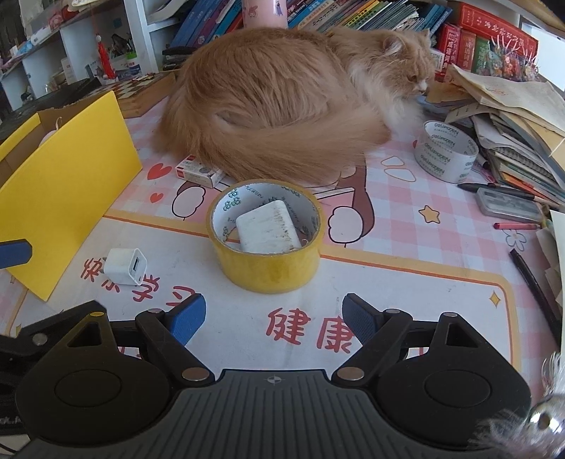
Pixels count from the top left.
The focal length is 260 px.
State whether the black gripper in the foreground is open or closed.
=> The gripper is open, with its two fingers apart.
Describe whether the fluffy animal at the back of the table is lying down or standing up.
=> It is lying down on the table.
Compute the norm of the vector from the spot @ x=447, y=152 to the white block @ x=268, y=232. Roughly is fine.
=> 226 mm
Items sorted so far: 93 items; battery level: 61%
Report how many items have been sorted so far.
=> 93 items
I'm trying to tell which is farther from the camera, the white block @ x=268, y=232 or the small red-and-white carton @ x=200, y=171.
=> The small red-and-white carton
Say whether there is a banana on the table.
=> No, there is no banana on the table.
